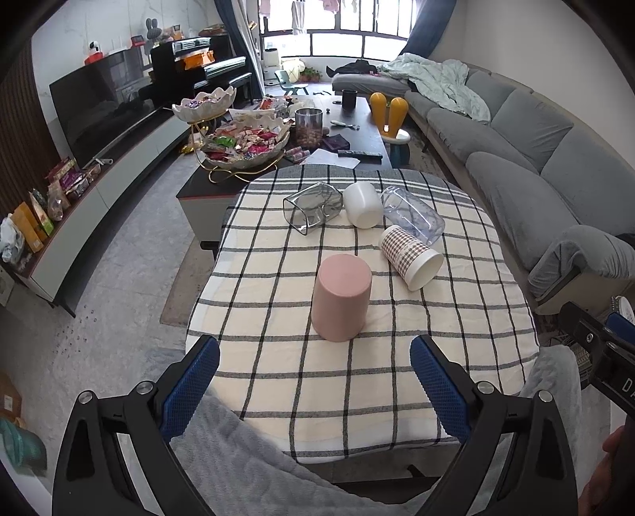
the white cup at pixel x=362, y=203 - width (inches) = 2.6
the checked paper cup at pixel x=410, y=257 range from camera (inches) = 13.1
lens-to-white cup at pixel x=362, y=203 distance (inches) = 15.9
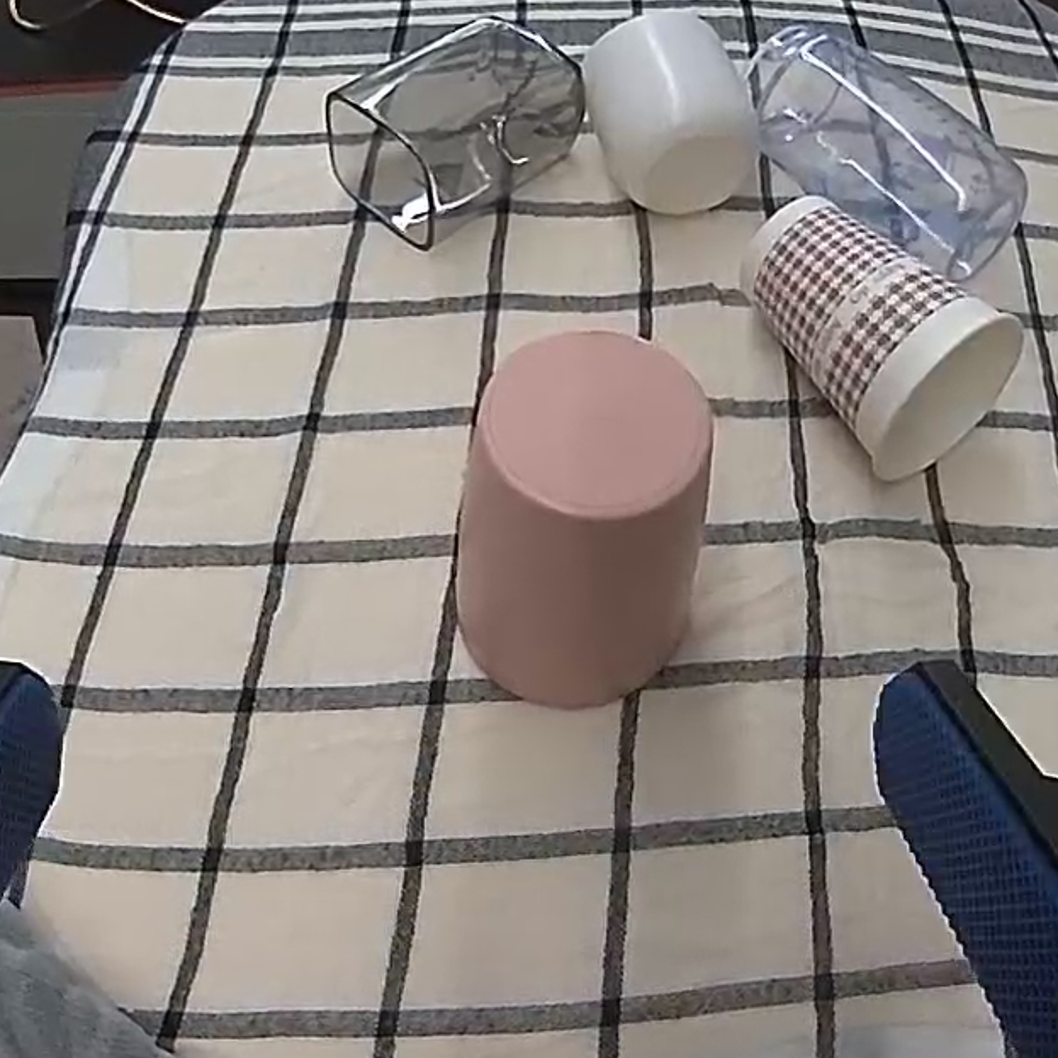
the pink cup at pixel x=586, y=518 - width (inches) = 2.5
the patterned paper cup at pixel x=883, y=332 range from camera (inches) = 12.9
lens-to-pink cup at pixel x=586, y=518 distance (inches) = 9.4
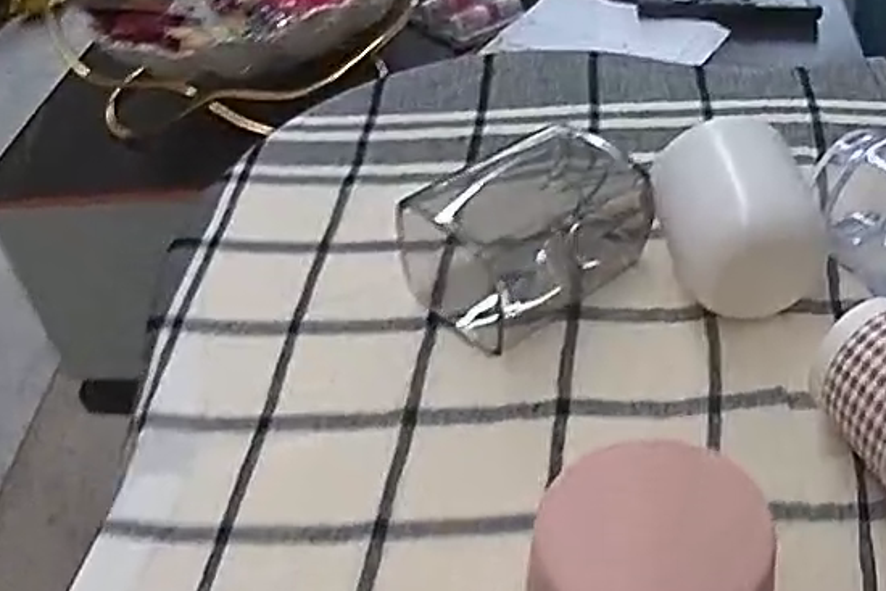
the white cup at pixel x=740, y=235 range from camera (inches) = 15.3
